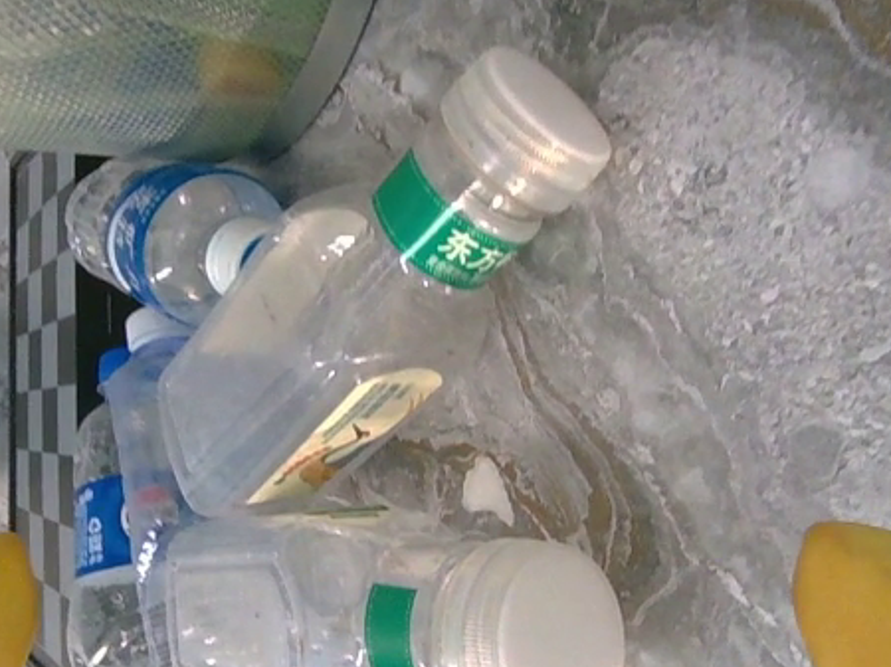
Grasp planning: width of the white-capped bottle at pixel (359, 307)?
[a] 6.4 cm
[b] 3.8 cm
[a] 6.4 cm
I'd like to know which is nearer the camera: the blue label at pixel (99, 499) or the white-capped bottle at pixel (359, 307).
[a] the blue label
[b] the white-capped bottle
[b] the white-capped bottle
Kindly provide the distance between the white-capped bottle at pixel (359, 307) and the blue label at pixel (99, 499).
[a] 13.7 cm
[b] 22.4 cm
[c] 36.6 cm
[b] 22.4 cm
